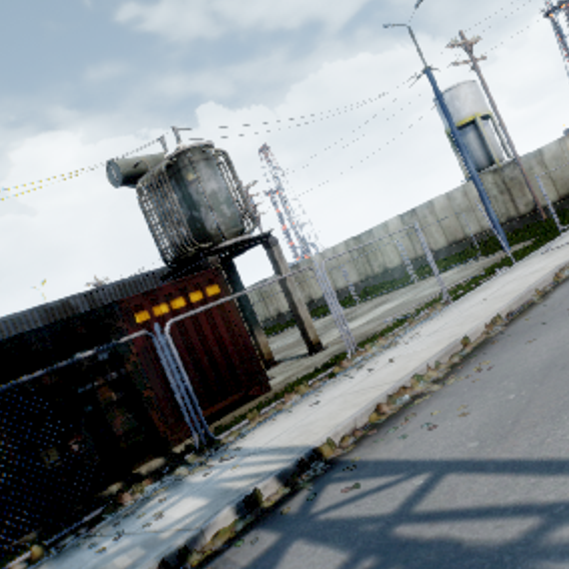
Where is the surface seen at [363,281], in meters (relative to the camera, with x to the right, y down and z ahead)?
(5.38, -0.27, 41.81)

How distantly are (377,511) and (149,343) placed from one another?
833 cm

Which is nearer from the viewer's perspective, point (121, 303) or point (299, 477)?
point (299, 477)

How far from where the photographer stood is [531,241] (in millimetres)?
23390

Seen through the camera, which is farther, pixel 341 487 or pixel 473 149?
pixel 473 149

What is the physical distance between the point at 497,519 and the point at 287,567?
183cm

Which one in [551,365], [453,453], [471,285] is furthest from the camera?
[471,285]

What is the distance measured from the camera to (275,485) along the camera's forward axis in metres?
7.48

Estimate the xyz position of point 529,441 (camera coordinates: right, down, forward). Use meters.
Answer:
(2.15, 1.36, 5.45)

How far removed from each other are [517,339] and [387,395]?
224 cm

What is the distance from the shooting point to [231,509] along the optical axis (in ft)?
23.2

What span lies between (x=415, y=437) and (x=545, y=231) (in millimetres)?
19391

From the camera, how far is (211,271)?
571 inches

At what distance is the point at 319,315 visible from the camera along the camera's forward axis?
1396 inches

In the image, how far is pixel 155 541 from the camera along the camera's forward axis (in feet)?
23.4

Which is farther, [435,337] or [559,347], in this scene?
[435,337]

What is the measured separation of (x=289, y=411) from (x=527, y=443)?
5560 millimetres

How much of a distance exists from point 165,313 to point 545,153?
24416mm

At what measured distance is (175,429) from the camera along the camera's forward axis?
13.0m

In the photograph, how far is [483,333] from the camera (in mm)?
10790

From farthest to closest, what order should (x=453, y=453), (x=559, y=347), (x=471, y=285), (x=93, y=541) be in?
1. (x=471, y=285)
2. (x=93, y=541)
3. (x=559, y=347)
4. (x=453, y=453)

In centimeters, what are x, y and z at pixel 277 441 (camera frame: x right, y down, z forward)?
(-3, 214, 916)

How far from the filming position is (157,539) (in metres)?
7.16
